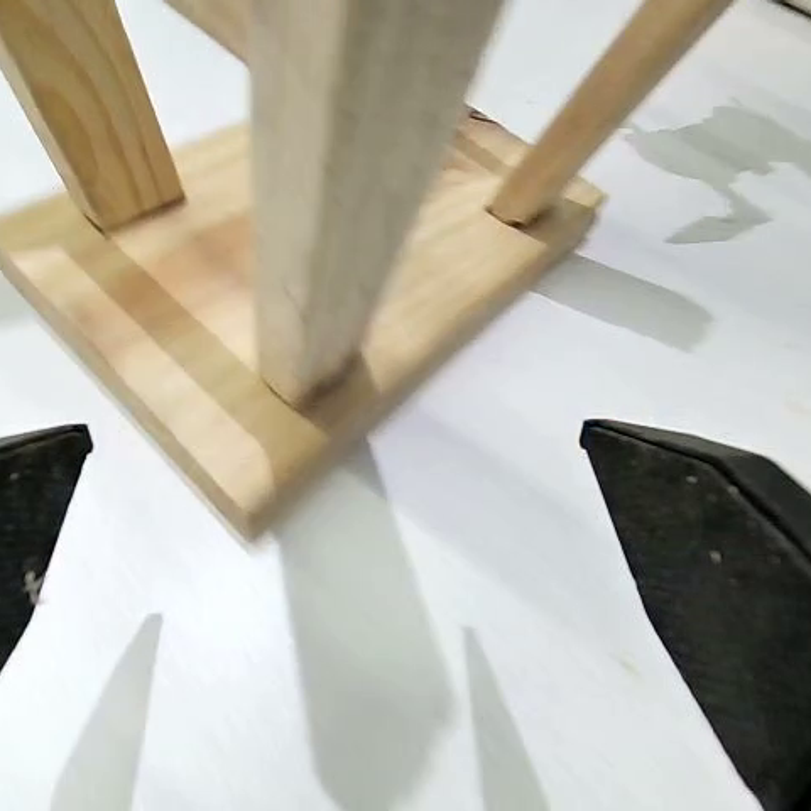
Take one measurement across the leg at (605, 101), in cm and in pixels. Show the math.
Real size ~ 2.0 cm
Edge pixels: (584, 82), (624, 118)
Apparent size = sqrt((624 - 584)**2 + (118 - 82)**2) = 54 px
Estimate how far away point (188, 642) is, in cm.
13.8
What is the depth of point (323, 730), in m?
0.132
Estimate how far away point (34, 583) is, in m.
0.082
